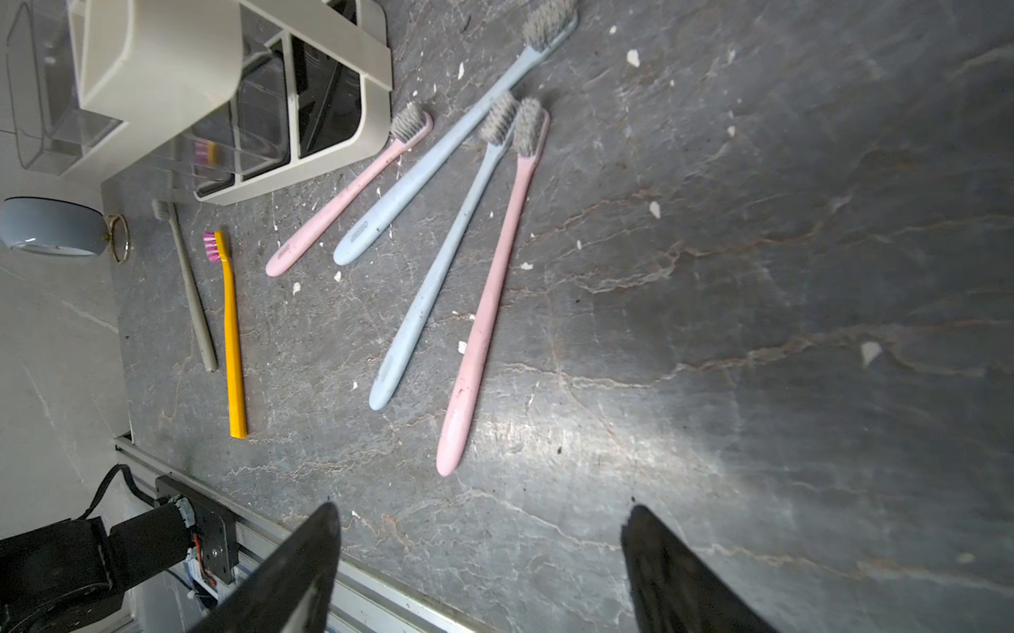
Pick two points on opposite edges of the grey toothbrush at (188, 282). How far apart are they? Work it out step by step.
Actual size ≈ 17.9 cm
Endpoints: (161, 200), (217, 368)
Size in the image = sqrt((217 - 161)^2 + (368 - 200)^2) = 177 px
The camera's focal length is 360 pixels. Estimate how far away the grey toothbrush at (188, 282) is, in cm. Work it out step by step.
Distance from the camera = focal length * actual size / size in the image = 360 * 17.9 / 177 = 36.4 cm
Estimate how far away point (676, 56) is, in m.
0.134
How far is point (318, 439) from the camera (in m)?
0.277
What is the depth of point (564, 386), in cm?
16.8
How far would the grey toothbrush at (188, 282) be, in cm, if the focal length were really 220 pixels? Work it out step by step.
Distance from the camera = focal length * actual size / size in the image = 220 * 17.9 / 177 = 22.2 cm
